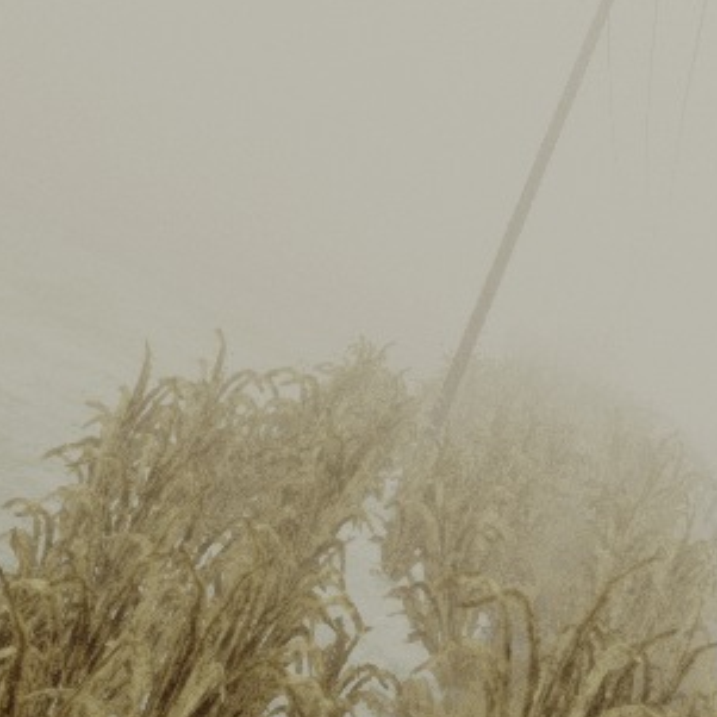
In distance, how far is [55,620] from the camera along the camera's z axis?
305cm

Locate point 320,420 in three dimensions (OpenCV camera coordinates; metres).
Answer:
(-0.28, 0.58, 7.55)

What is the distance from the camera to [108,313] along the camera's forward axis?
14750 millimetres

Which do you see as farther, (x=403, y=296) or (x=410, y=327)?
(x=403, y=296)

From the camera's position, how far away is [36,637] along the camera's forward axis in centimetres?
340

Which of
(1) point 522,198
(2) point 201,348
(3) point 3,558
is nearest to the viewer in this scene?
(3) point 3,558

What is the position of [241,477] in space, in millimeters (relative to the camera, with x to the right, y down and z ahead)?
(-904, 1009, 6931)

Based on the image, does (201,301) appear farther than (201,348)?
Yes

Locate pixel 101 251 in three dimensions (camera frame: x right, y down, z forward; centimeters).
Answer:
(-600, -268, 2047)

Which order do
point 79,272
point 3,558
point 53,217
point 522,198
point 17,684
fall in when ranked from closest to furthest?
point 17,684 < point 3,558 < point 522,198 < point 79,272 < point 53,217

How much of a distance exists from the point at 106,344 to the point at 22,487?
18.4 ft

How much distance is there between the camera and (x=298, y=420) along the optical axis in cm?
759

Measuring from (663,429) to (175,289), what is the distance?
104 ft

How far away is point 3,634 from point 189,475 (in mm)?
1274

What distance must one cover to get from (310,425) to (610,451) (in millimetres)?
6756

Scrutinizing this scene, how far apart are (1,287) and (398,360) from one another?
1224 cm

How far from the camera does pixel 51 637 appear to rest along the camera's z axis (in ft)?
10.1

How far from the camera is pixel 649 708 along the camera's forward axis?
3.35m

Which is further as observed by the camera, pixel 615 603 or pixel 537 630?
pixel 615 603
